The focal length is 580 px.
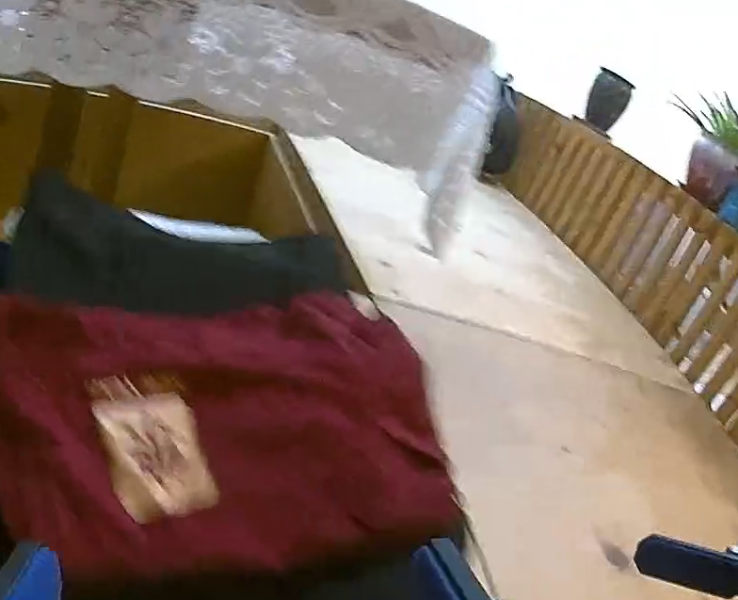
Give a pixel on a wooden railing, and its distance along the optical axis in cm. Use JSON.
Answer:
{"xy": [714, 299], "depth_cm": 95.6}

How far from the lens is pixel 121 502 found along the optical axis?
0.665 ft

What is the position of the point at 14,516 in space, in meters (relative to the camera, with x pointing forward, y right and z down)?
(0.170, -0.126, 0.077)

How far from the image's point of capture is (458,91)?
1.702 ft

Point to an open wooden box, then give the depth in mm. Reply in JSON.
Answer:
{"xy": [104, 156], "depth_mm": 749}

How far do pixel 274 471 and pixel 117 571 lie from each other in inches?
3.43

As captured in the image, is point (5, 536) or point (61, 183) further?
point (61, 183)

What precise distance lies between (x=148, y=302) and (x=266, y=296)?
0.241 feet

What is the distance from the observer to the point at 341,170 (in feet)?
3.344

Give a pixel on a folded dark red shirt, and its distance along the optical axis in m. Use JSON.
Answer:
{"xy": [235, 431], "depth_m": 0.253}

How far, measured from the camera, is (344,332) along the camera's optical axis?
12.57 inches

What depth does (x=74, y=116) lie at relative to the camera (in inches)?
27.76

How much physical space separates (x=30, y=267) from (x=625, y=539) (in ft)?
1.669

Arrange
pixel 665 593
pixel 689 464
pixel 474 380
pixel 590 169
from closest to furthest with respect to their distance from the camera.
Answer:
1. pixel 665 593
2. pixel 474 380
3. pixel 689 464
4. pixel 590 169

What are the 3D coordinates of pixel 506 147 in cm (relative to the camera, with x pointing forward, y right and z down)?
(156.3, 39.7, -42.8)

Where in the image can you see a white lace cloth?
(104,7)

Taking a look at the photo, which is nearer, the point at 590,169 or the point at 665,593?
the point at 665,593

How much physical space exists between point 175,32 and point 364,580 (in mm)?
419

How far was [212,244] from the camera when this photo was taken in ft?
1.111

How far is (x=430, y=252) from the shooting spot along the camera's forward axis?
82.6 cm

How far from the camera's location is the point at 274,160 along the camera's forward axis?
1.083m
